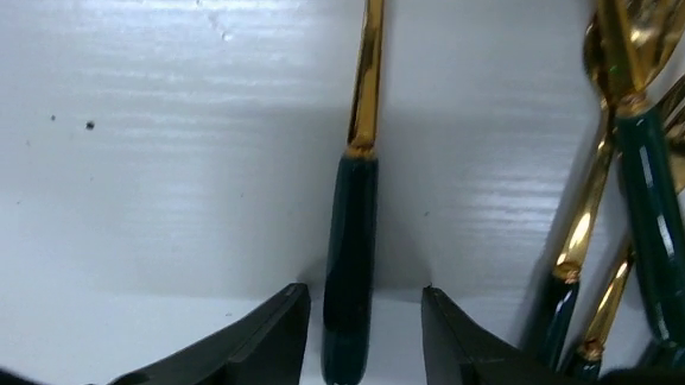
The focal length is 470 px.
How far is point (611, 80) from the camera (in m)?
0.115
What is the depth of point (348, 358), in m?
0.147
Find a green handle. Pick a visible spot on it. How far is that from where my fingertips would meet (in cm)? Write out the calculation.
Where the fingertips would meet: at (360, 296), depth ≈ 14.9 cm
Green handle: at (347, 310), depth ≈ 13.9 cm
Forward = object depth - fingertip depth = 13.9 - 14.9 = -1.0 cm
Right of the fingertips ≈ -0.4 cm
Down from the fingertips ≈ 0.3 cm
Straight-line distance = sqrt(forward^2 + right^2 + down^2) = sqrt((-1.0)^2 + (-0.4)^2 + 0.3^2) = 1.1 cm
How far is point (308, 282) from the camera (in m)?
0.148
